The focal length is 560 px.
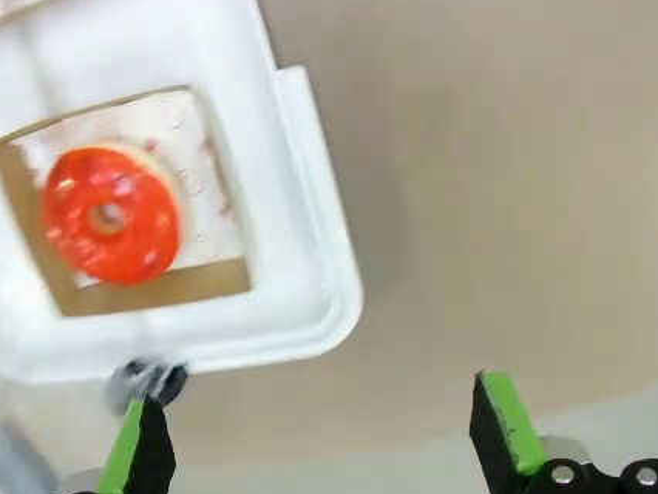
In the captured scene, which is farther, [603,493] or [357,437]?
[357,437]

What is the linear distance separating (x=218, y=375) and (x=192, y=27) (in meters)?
0.25

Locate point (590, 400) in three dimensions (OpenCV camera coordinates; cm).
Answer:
(21.7, 12.5, 41.5)

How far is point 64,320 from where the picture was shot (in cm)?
38.3

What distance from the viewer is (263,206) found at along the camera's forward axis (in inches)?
13.24

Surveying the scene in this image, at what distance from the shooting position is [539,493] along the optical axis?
0.09 m

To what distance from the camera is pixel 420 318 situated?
37.9 centimetres

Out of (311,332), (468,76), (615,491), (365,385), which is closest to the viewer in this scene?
(615,491)

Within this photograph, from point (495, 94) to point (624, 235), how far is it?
137mm

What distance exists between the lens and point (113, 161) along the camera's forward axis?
0.30 metres

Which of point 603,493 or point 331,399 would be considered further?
point 331,399

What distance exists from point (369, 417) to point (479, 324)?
4.52 inches

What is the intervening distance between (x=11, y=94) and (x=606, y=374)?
18.76 inches

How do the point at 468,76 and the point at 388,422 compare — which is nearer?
the point at 468,76

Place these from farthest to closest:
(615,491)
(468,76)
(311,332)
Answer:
(311,332)
(468,76)
(615,491)

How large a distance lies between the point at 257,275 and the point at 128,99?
13.7cm

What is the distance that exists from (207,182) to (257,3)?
11.1 centimetres

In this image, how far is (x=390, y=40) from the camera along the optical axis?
296 mm

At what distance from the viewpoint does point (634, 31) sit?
0.28 metres

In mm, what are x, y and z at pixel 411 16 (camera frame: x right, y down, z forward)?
(48, -126, 289)

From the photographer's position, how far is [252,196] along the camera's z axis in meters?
0.33

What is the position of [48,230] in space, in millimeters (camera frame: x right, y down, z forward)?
(-173, -10, 317)

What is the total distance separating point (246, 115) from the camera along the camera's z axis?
1.017 ft
